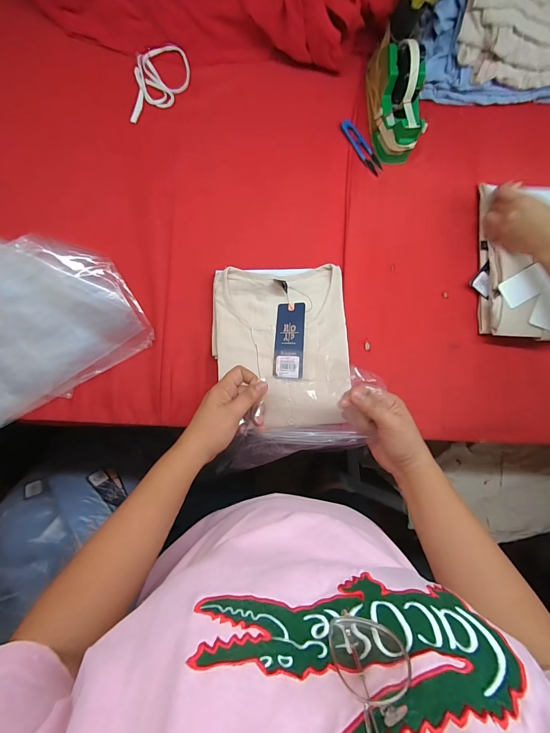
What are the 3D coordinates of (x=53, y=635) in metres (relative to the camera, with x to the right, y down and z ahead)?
(-0.197, 0.239, 0.289)

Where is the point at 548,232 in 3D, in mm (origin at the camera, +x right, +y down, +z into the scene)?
(399, -196, 475)

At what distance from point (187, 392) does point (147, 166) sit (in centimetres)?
37.6

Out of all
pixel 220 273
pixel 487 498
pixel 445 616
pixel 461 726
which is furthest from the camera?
pixel 487 498

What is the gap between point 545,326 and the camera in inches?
20.73

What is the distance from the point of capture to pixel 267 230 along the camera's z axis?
0.571 m

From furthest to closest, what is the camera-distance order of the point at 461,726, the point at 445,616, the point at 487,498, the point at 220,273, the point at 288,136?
the point at 487,498 → the point at 288,136 → the point at 220,273 → the point at 445,616 → the point at 461,726

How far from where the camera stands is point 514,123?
0.601m

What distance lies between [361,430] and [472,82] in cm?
61.3

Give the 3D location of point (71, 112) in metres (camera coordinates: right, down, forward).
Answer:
(-0.321, -0.402, 0.513)

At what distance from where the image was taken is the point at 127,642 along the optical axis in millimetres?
210

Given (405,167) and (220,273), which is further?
(405,167)

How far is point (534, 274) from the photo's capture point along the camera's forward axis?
0.518 meters

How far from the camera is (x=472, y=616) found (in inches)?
9.08

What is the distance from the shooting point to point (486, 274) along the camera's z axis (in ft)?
1.840

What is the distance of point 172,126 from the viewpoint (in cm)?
53.9

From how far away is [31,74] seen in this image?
0.509m

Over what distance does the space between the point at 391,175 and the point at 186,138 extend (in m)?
0.355

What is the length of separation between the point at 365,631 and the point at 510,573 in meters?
0.245

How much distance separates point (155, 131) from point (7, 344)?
412mm

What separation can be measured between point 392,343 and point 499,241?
0.244 m

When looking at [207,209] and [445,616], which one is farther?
[207,209]

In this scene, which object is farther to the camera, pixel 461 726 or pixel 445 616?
pixel 445 616
